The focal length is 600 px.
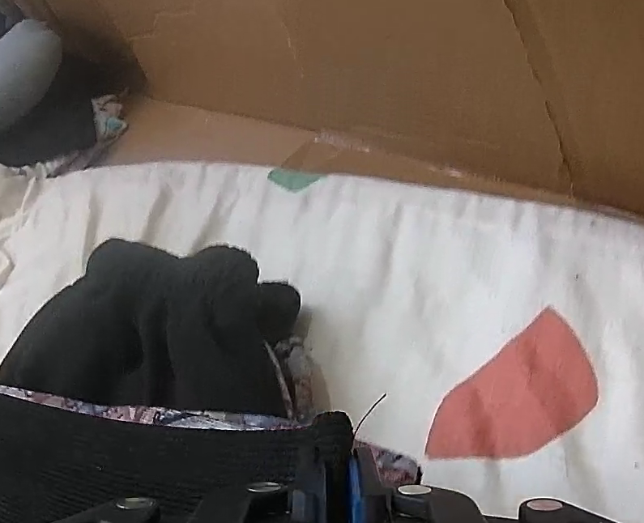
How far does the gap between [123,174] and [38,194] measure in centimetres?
11.7

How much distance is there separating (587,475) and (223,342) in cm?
15.0

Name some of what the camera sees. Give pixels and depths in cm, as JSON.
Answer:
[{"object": "cardboard wall", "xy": [630, 12], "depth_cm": 18.0}]

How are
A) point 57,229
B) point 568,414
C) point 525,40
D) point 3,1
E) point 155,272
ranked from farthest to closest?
point 3,1
point 57,229
point 155,272
point 525,40
point 568,414

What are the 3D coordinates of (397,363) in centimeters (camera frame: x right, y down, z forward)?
(3.2, 4.3, 25.2)

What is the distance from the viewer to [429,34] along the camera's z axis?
280 mm

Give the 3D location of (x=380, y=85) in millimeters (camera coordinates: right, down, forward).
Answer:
(33, -104, 346)

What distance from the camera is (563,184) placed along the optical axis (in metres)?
0.286

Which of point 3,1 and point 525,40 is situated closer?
point 525,40

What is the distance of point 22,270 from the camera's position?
44.8 cm

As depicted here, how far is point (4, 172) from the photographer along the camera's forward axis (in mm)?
532

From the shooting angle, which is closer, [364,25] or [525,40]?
[525,40]

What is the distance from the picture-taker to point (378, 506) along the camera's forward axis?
3.69 inches

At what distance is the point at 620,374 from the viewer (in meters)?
0.200

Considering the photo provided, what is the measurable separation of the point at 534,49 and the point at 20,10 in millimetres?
638

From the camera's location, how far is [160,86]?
23.79 inches

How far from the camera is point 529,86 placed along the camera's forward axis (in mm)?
255

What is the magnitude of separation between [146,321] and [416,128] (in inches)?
7.36
